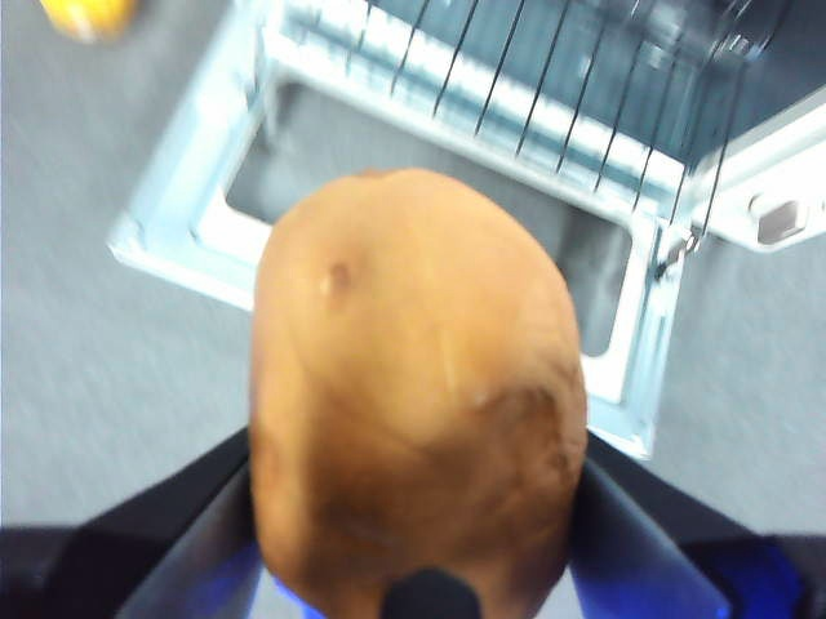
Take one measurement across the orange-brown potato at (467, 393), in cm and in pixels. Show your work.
True size ≈ 5.3 cm
Edge pixels: (251, 393), (584, 393)
Size in the image = 584 − 251 = 333 px
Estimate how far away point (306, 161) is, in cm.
34.9
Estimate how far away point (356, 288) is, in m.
0.081
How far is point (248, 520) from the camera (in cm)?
9.9
